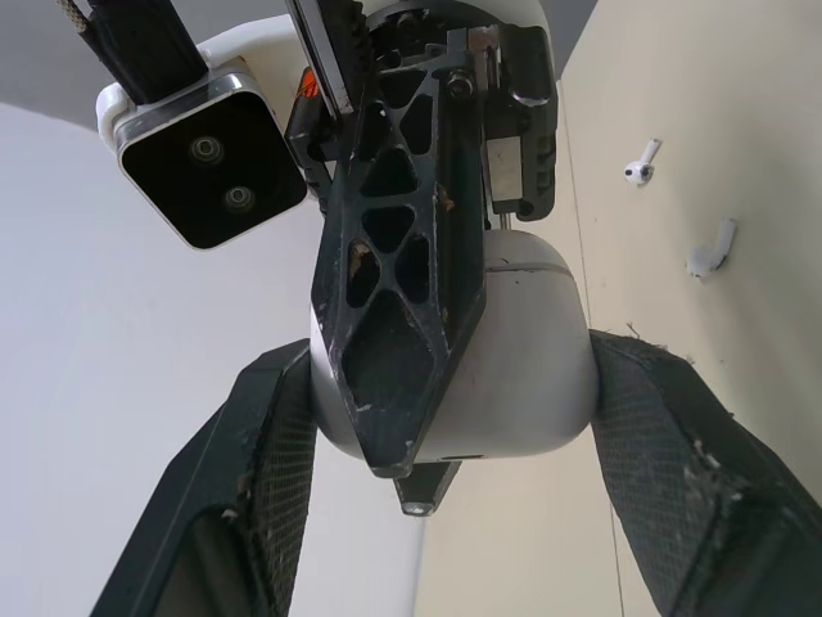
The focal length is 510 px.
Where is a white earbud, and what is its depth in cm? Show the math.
Pixel: (707, 260)
Edge pixels: (691, 274), (736, 228)
Apparent size = sqrt((736 - 691)^2 + (274 - 228)^2) = 64 px
Physical size: about 3.3 cm
Depth = focal length * physical size / apparent size = 510 * 3.3 / 64 = 26.3 cm
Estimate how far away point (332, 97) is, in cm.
10.8
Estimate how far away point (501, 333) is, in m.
0.087
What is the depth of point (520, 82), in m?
0.106
